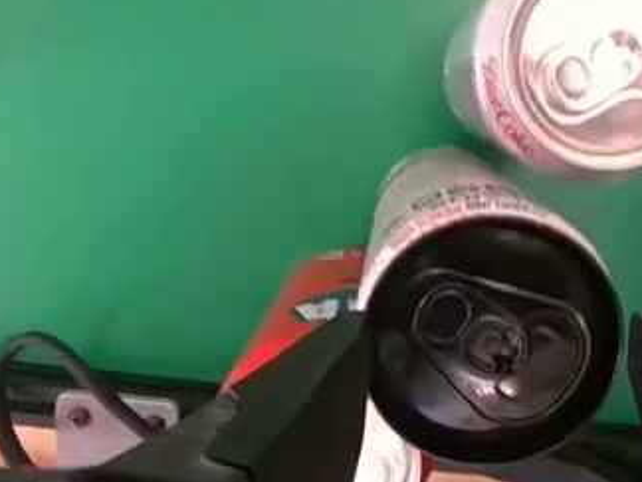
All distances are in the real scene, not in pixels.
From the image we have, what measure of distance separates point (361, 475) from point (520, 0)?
123mm

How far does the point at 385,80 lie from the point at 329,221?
0.064 metres

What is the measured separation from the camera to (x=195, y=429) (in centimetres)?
6.9

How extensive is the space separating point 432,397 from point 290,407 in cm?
6.3

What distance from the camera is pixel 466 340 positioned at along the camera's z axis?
0.413 feet

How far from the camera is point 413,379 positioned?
0.424 ft

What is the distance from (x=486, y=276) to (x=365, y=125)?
0.156 m

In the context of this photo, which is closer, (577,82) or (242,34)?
(577,82)

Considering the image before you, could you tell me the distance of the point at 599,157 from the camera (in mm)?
148

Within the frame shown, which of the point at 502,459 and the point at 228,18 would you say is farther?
the point at 228,18

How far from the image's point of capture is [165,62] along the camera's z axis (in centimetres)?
27.2

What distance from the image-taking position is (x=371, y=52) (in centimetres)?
26.3

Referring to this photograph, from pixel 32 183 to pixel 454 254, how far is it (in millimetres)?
218

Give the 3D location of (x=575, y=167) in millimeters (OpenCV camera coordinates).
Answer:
(63, -18, 150)

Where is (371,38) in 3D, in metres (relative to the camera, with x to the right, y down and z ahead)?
(0.021, -0.083, 0.262)

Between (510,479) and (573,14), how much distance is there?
0.204 metres

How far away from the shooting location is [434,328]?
12.7 cm

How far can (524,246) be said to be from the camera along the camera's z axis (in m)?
0.123

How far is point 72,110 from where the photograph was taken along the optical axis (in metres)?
0.279

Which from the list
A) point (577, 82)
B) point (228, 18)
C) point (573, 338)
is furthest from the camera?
point (228, 18)

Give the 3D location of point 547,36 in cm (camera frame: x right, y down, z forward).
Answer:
(5.4, -4.9, 14.5)

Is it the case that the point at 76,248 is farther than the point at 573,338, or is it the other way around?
the point at 76,248

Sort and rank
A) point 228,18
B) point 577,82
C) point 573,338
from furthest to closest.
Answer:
point 228,18, point 577,82, point 573,338
